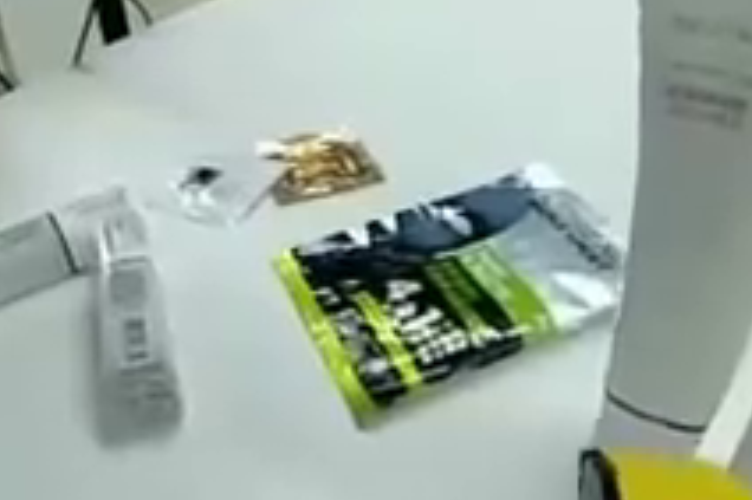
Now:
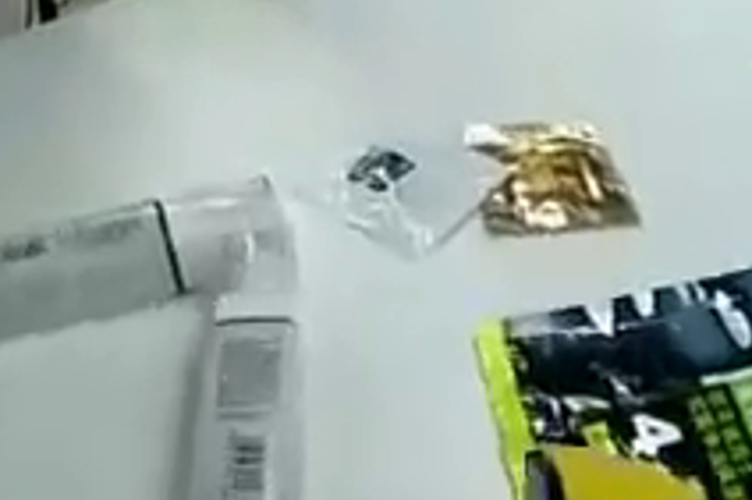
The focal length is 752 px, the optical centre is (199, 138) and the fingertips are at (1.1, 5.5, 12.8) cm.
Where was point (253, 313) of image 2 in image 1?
[125, 257]
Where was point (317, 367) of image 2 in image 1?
[171, 291]
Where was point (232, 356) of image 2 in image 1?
[116, 280]
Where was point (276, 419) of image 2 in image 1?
[147, 305]
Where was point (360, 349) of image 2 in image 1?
[198, 281]
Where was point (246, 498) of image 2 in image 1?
[138, 347]
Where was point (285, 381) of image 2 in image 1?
[151, 292]
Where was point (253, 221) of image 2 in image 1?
[117, 215]
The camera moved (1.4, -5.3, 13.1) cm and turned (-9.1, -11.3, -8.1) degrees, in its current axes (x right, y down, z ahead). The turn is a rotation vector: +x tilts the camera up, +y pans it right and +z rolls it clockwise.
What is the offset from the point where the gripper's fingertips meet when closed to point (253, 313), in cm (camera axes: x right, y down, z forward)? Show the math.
In image 1: (125, 257)
Lens distortion: small
Corrected for the turn = (125, 257) rotated by (9.1, 11.3, 8.1) degrees = (266, 136)
Shift in y = 136 - 313 = -177 px
Pixels from centre = 136 - 138 = -2 px
Depth = (focal length · move down - pixels from centre · move ahead) / shift = (752 · (-5.3) - (-2) · 13.1) / (-177) = (-3985.6 - (-26.2)) / (-177) = -3959.4 / (-177) = 22.4 cm
Right of the camera ≈ 1.7 cm
Down from the camera ≈ 5.4 cm
From the fingertips = (right, down, depth) - fingertips = (1.7, 5.4, 22.4) - (1.1, 5.5, 12.8) = (0.6, -0.1, 9.6) cm
Between the fingers? no
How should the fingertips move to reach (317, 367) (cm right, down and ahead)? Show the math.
In image 1: (171, 291)
Lens distortion: small
Corrected for the turn = (171, 291) rotated by (9.1, 11.3, 8.1) degrees = (306, 176)
Shift in y = 176 - 367 = -191 px
Pixels from centre = 176 - 138 = 38 px
Depth = (focal length · move down - pixels from centre · move ahead) / shift = (752 · (-5.3) - 38 · 13.1) / (-191) = (-3985.6 - 497.8) / (-191) = -4483.4 / (-191) = 23.5 cm
Right of the camera ≈ 3.9 cm
Down from the camera ≈ 7.5 cm
From the fingertips = (right, down, depth) - fingertips = (3.9, 7.5, 23.5) - (1.1, 5.5, 12.8) = (2.8, 2.0, 10.7) cm
Between the fingers? no
